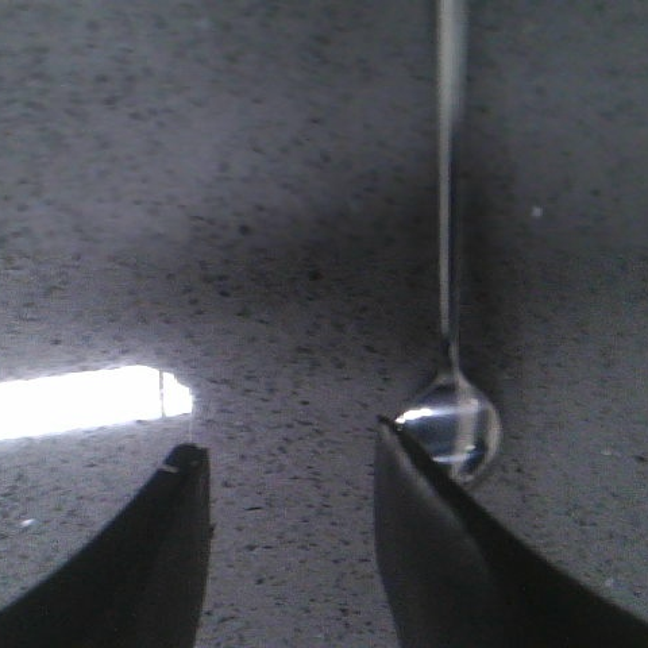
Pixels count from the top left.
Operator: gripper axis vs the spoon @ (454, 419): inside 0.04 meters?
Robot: No.
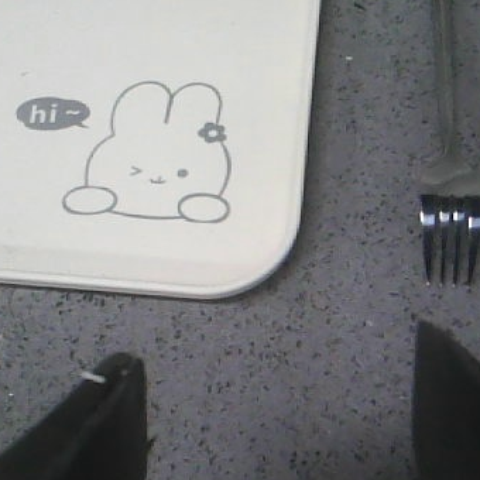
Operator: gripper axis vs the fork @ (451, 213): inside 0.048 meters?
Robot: No.
